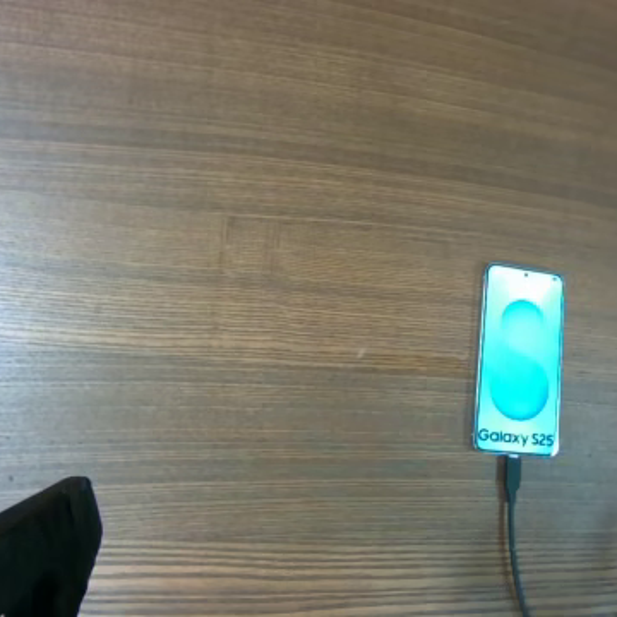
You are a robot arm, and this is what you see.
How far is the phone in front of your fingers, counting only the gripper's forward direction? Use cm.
Approx. 29.4 centimetres
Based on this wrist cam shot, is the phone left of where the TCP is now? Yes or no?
No
